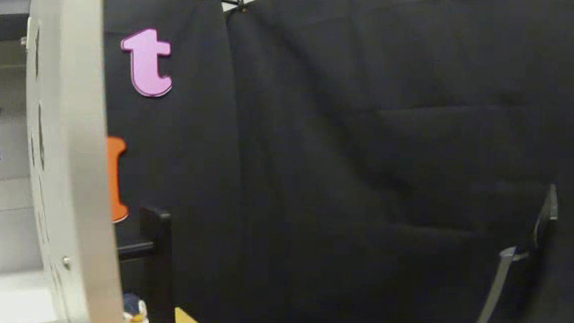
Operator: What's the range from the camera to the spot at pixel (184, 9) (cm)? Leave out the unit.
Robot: 110.3
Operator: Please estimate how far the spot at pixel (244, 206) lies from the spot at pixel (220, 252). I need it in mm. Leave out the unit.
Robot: 220
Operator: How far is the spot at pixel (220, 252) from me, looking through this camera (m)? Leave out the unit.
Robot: 1.170
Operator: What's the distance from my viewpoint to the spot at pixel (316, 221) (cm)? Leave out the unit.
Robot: 112.8
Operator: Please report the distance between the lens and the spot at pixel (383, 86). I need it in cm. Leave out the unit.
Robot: 95.5
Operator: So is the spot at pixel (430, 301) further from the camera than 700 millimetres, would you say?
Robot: yes
